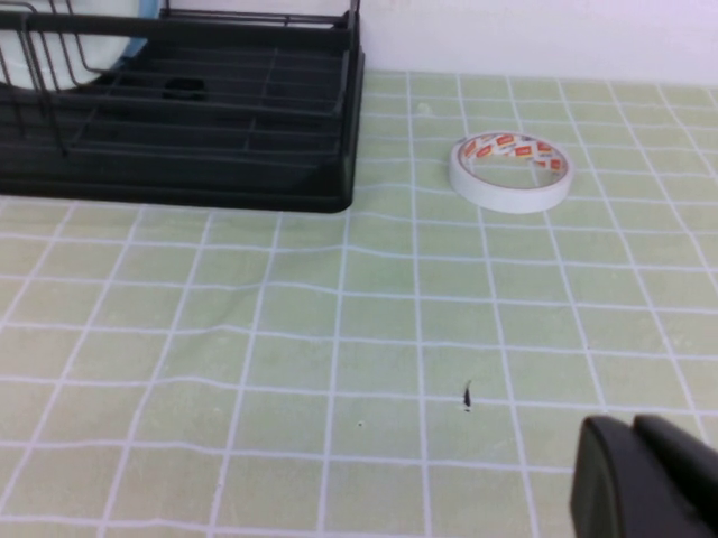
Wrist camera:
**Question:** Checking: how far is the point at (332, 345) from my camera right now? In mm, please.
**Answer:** 400 mm

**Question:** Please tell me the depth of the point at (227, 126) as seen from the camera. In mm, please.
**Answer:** 525 mm

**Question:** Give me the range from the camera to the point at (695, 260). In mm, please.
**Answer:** 480 mm

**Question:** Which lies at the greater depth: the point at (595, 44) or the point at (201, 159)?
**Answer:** the point at (595, 44)

